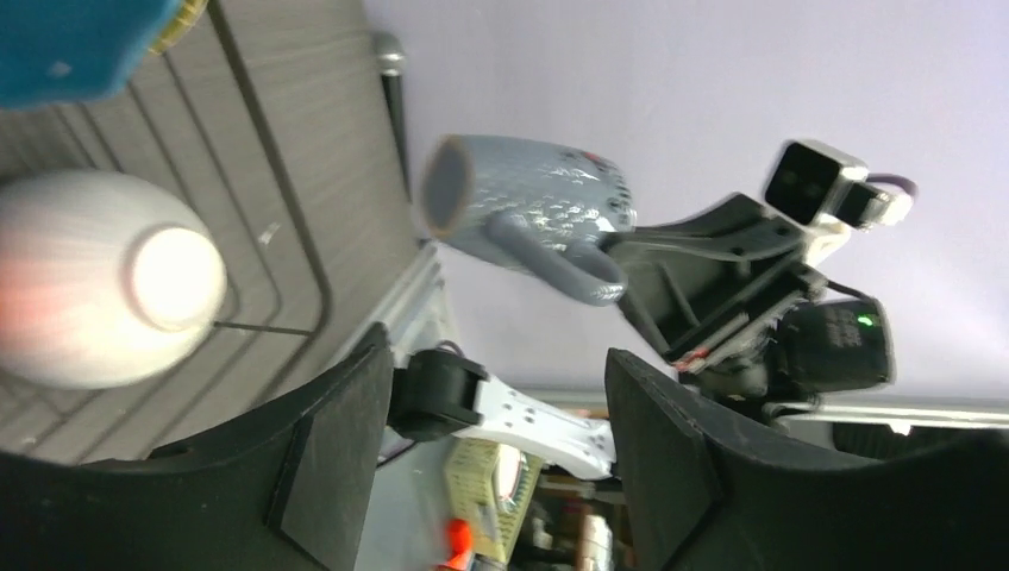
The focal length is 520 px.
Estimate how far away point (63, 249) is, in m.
0.227
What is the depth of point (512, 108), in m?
0.683
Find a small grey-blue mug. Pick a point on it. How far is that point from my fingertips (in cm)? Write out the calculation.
Where the fingertips would meet: pixel (493, 350), depth ≈ 14.9 cm
Small grey-blue mug: pixel (524, 201), depth ≈ 22.7 cm
Ahead = object depth - fingertip depth = 22.7 - 14.9 = 7.8 cm
Right of the fingertips ≈ 1.2 cm
Down from the fingertips ≈ -5.6 cm
Total distance = sqrt(ahead^2 + right^2 + down^2) = sqrt(7.8^2 + 1.2^2 + (-5.6)^2) = 9.7 cm
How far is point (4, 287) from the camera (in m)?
0.220
